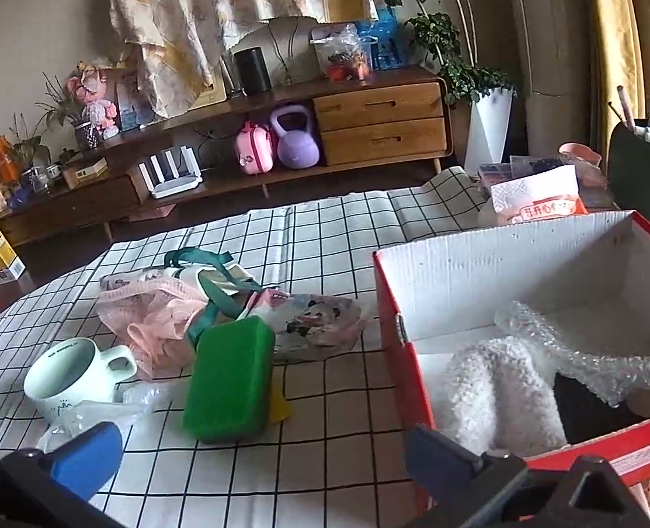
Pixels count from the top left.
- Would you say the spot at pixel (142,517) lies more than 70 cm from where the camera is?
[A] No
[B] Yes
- A
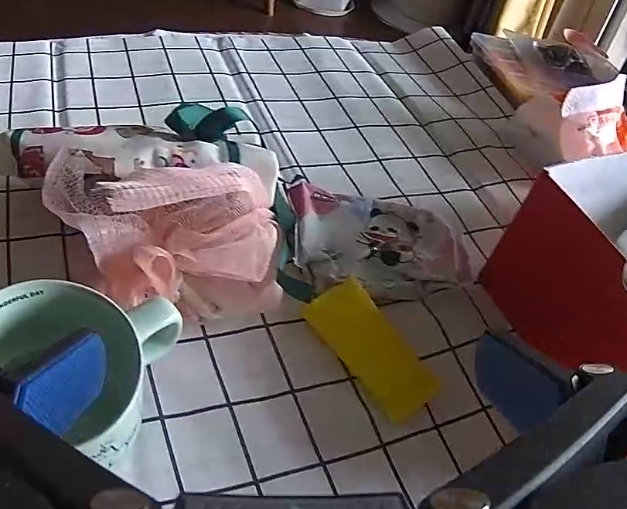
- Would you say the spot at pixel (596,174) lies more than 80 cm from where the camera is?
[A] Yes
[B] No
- B
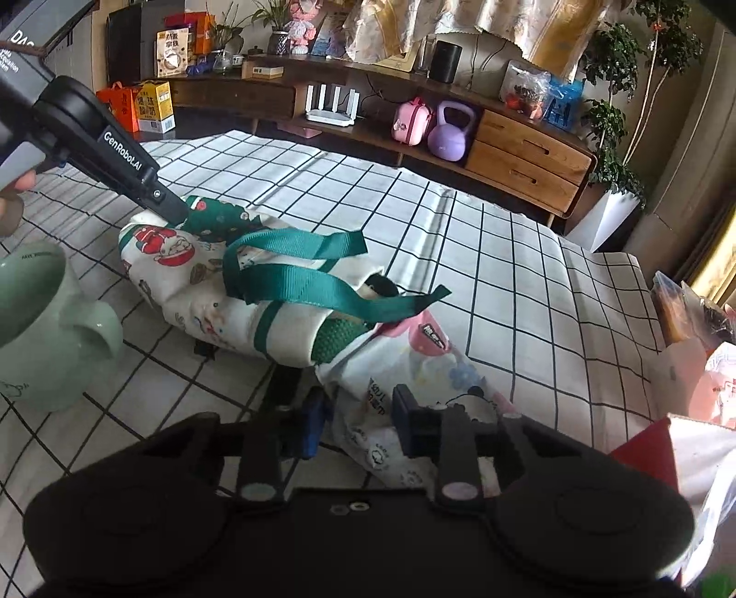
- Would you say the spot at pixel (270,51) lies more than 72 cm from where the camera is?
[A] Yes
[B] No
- A
